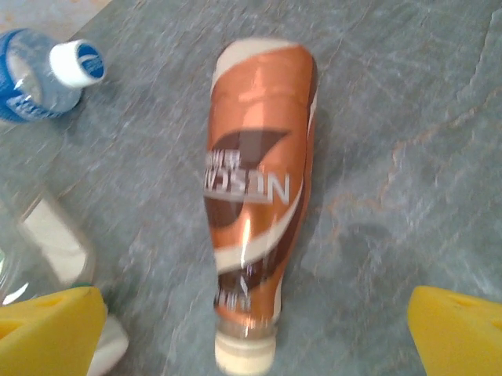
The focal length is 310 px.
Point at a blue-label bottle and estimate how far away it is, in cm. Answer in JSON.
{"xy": [35, 74], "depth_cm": 21.5}
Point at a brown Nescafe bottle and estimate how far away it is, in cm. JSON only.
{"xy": [255, 189], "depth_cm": 13.6}
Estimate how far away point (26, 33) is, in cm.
21.8
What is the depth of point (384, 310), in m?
0.161
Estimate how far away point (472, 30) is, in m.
0.170
